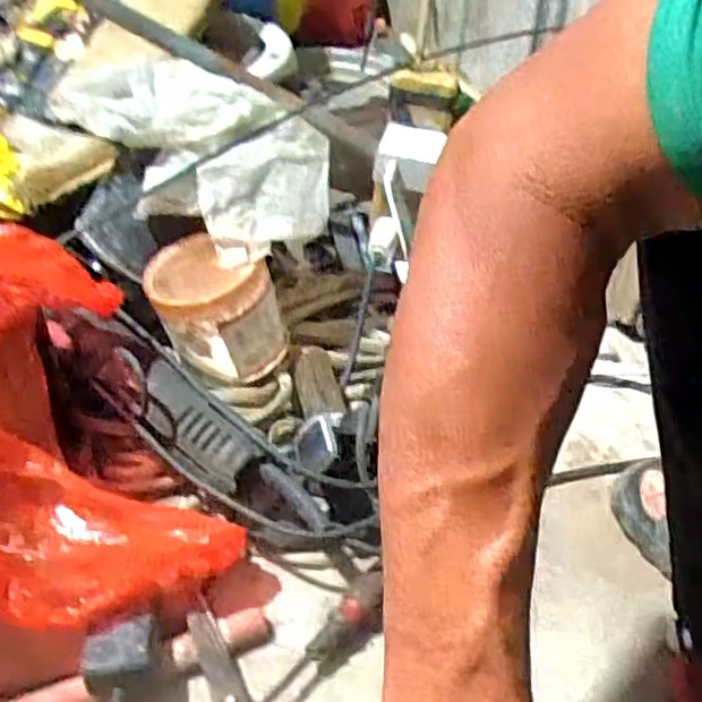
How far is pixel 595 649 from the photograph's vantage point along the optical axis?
517 millimetres

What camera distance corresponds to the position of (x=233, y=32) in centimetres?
98.2

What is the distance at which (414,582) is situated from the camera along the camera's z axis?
264mm

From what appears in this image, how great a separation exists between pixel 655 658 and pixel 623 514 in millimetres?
113

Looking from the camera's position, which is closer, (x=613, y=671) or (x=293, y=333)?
(x=613, y=671)

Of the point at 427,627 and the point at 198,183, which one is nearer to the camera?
the point at 427,627

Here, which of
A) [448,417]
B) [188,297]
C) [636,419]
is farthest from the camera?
[636,419]

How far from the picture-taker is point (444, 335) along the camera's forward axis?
25.8 cm

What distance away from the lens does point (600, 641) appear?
1.710 feet

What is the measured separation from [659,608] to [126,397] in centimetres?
42.7

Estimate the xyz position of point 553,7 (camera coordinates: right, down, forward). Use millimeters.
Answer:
(251, -427, 914)

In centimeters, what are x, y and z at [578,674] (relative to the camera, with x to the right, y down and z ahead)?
(15.5, 22.1, 50.3)

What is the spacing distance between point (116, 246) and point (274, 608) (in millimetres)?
338

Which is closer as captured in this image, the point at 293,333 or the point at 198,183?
the point at 198,183

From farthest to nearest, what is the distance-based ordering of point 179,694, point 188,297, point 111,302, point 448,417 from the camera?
point 188,297 > point 111,302 > point 179,694 > point 448,417

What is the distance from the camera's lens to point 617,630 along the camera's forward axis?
52.7 centimetres

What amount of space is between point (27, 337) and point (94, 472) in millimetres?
127

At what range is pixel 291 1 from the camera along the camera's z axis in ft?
3.502

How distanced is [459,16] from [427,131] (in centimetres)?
63.0

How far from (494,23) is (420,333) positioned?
99.2 cm

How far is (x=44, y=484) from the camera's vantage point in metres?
0.457

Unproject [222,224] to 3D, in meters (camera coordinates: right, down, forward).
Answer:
(-0.103, -0.102, 0.592)

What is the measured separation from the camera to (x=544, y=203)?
0.243 m
